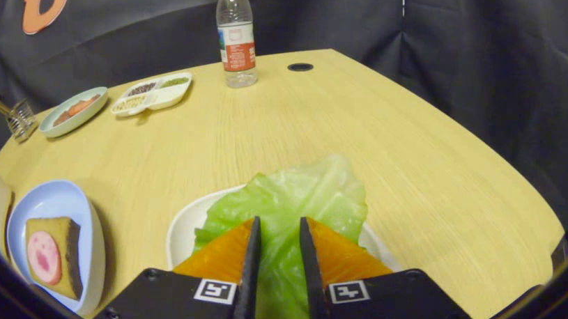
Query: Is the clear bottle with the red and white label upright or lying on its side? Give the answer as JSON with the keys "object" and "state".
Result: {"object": "bottle", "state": "upright"}
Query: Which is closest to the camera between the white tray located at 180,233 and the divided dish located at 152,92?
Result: The white tray
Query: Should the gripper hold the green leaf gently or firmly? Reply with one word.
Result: Gently
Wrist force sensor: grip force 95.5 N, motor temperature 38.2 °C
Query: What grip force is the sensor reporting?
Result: 95.5 N
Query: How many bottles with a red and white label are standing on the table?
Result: There is one bottle with a red and white label.
